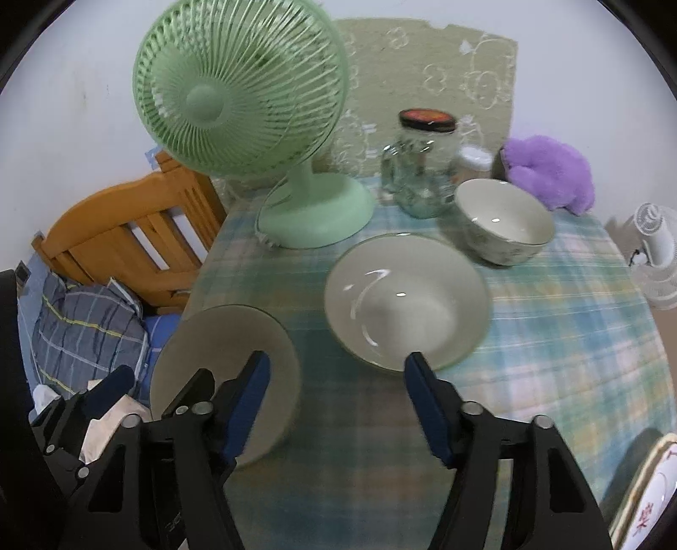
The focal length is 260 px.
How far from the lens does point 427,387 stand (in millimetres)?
88

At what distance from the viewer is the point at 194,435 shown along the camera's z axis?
0.201ft

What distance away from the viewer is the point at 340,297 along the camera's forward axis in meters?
0.200

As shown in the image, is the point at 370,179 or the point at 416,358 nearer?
the point at 416,358

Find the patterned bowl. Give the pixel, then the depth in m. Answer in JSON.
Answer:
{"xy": [504, 220], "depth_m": 0.273}

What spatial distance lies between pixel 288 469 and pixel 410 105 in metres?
0.483

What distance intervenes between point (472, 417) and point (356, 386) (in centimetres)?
15.4

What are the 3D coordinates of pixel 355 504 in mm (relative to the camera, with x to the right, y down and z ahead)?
(14, 165, 150)

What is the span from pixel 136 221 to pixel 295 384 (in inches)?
23.23

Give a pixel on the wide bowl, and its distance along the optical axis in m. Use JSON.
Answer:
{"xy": [406, 301], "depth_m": 0.233}

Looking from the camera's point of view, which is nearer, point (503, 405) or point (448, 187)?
point (503, 405)

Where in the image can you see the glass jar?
[423, 169]

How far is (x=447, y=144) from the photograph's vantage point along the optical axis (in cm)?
25.3

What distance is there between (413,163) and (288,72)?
0.191m

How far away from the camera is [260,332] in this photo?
0.182 m

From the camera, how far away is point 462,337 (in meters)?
0.177

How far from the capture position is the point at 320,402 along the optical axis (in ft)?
0.682

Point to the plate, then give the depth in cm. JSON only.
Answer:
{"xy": [232, 335], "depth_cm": 19.1}

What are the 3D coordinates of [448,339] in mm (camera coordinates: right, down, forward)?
(94, 42, 203)

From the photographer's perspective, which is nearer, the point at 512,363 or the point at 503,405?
the point at 503,405

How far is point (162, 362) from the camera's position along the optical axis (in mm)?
169
